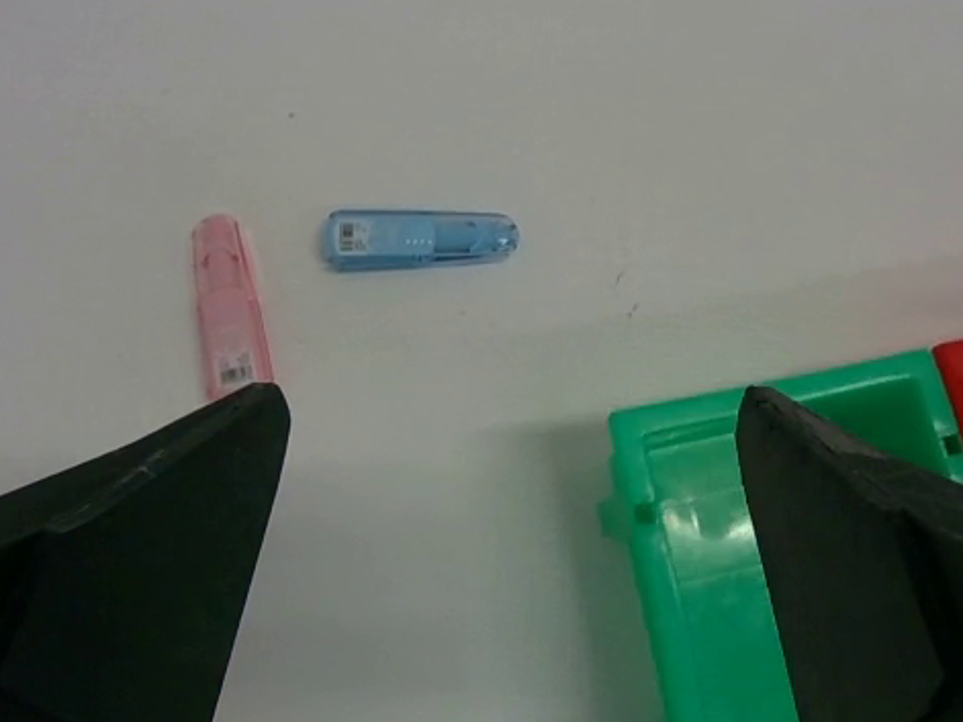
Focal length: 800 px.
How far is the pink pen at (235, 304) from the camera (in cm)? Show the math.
Real size ≈ 2.5 cm
Opposite edges: (199, 309), (257, 302)
Apparent size = sqrt((257 - 199)^2 + (309 - 302)^2) = 58 px
Distance = focal length * real size / apparent size = 800 * 2.5 / 58 = 34.5 cm
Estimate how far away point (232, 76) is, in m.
0.380
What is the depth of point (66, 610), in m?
0.082
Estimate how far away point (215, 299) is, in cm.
33.8
